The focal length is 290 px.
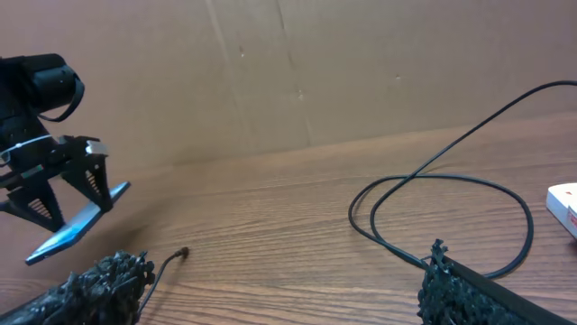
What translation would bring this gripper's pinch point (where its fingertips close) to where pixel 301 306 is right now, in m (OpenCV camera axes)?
(0.016, 0.112, 0.201)

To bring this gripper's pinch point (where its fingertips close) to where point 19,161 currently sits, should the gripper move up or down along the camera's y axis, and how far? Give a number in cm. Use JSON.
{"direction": "up", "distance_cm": 3.5}

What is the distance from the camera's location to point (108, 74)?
2.321 ft

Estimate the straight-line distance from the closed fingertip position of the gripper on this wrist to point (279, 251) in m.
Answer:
0.29

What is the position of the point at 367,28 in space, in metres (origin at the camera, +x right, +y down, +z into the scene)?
(0.147, -0.239, 0.525)

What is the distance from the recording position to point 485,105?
0.53 metres

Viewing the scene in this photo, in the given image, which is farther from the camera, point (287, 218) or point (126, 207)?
point (126, 207)

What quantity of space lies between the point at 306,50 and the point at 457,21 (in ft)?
0.86

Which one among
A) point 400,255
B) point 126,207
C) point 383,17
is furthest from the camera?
point 126,207

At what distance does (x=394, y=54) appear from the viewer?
0.53 meters

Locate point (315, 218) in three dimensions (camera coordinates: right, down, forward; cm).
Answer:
(4.3, 8.2, 41.8)

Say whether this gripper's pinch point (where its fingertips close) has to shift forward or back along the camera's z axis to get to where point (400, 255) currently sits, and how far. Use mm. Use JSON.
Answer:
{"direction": "forward", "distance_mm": 224}

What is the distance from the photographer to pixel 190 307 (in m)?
0.33

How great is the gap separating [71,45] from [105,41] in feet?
0.34

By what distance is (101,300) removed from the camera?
0.241 feet

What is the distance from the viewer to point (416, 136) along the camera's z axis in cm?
56.2

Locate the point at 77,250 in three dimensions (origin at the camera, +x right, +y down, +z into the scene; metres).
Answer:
(-0.367, 0.157, 0.511)

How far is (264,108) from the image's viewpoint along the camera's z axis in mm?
647

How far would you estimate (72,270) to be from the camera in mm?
461

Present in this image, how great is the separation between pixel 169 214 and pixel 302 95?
353 mm

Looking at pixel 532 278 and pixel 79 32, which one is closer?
pixel 532 278

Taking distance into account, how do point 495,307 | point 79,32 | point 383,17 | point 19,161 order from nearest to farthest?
1. point 495,307
2. point 19,161
3. point 383,17
4. point 79,32

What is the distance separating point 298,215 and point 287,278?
0.12 m

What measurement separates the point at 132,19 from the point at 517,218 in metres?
0.76

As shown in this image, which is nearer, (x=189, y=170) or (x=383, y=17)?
(x=383, y=17)

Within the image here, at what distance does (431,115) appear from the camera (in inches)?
22.23

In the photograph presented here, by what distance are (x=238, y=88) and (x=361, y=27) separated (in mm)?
278
